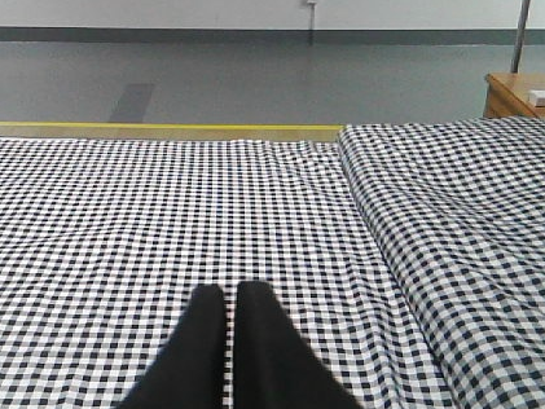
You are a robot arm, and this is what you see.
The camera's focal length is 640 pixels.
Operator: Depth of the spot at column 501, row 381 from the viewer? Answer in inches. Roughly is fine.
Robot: Around 27 inches
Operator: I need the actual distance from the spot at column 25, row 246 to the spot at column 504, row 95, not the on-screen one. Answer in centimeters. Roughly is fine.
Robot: Around 146 centimeters
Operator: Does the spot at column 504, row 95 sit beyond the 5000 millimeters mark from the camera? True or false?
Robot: False
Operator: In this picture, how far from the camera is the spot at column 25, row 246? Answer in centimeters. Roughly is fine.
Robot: Around 101 centimeters
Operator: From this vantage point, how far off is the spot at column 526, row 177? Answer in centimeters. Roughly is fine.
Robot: Around 114 centimeters
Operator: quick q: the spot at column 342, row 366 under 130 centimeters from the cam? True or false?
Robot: True
